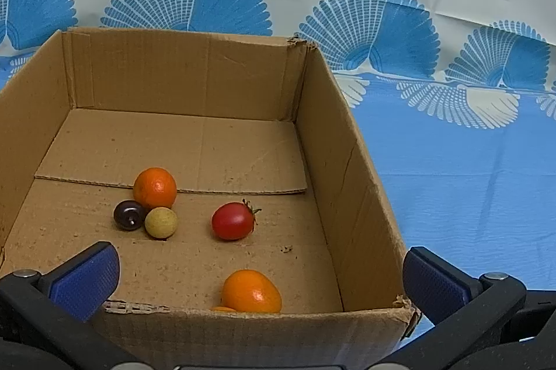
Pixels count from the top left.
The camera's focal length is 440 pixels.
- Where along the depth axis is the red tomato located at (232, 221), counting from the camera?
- about 34.6 centimeters
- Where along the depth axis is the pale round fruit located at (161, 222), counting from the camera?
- about 34.2 centimeters
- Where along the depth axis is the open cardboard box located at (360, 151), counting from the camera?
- about 29.5 centimeters
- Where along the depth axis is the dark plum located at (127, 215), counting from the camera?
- about 34.5 centimeters
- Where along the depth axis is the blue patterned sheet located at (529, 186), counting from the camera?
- about 49.3 centimeters
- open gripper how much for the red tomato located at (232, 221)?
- about 3.5 centimeters
